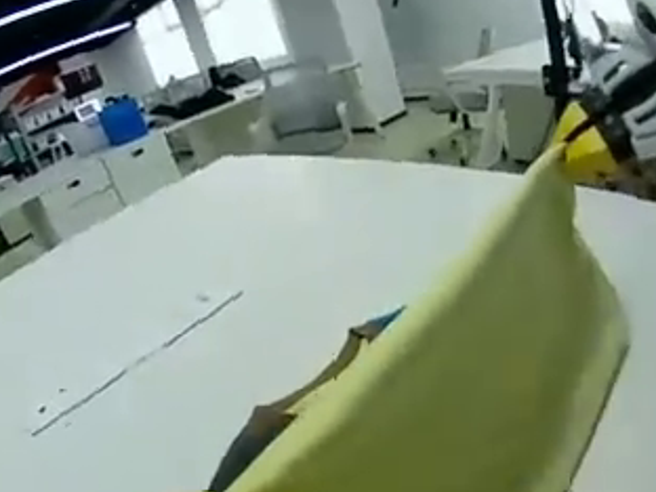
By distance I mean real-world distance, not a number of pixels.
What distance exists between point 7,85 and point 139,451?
23.204ft

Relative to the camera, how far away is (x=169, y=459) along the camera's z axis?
11.70 inches

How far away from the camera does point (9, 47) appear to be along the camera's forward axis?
484.5 cm

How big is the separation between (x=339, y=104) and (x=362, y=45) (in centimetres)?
195.6

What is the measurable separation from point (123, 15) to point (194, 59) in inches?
60.31

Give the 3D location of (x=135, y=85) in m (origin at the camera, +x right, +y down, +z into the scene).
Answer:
(-2.980, -2.754, 6.483)

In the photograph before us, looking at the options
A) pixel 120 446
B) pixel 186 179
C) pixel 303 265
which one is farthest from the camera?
pixel 186 179

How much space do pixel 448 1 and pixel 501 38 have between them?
0.70m

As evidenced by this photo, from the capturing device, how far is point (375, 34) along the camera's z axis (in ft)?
14.31

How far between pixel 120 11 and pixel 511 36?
5.72 meters

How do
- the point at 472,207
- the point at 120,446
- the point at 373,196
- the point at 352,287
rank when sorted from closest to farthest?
the point at 120,446, the point at 352,287, the point at 472,207, the point at 373,196

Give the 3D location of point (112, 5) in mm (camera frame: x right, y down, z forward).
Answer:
(-2962, -3827, 5481)

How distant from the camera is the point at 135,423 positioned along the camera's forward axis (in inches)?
13.34

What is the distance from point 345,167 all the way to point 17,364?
67.4cm

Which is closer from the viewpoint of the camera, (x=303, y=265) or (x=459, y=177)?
(x=303, y=265)

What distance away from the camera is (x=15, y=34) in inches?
181.23

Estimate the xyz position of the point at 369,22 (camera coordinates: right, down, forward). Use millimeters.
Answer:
(548, -2358, 4280)

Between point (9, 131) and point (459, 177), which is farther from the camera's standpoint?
point (9, 131)

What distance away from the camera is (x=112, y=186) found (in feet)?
7.12

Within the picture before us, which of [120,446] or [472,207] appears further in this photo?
[472,207]

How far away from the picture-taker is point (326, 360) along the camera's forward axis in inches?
14.92

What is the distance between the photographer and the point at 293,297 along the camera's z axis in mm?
483

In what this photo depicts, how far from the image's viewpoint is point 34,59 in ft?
17.12
